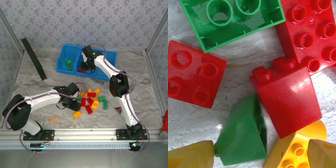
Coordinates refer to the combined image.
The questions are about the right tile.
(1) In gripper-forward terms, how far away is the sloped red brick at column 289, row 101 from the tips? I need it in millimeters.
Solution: 9 millimeters
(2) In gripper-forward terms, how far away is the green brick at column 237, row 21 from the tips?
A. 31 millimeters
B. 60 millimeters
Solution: A.
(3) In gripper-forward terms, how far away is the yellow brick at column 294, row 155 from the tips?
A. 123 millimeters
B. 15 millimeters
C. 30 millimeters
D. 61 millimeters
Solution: B.
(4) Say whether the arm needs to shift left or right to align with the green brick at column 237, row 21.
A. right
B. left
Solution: B.
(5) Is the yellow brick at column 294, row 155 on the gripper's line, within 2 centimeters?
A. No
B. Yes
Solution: A.
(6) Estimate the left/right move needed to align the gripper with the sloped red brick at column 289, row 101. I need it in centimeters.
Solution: right 1.7 centimeters
